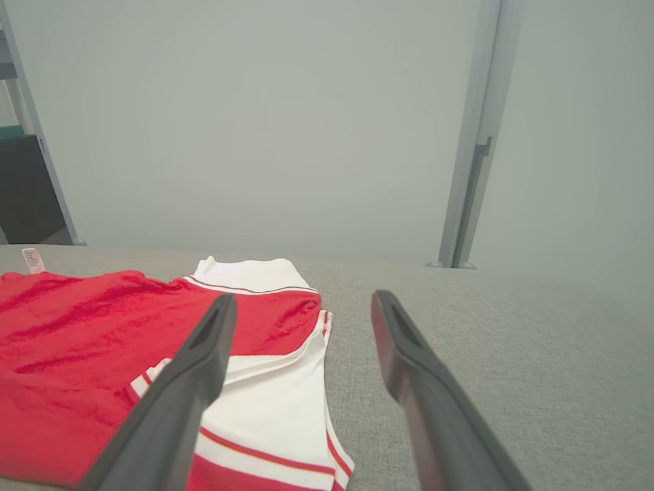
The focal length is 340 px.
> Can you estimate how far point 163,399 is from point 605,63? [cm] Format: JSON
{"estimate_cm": 81.8}
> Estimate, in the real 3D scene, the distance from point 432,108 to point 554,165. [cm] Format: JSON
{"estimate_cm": 25.9}
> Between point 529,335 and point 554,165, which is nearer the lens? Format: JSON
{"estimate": "point 529,335"}
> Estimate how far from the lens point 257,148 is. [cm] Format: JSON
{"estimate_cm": 73.9}
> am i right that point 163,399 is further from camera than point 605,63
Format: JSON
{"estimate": false}
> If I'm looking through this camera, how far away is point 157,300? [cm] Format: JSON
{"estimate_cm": 33.5}
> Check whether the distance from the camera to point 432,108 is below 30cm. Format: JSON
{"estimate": false}
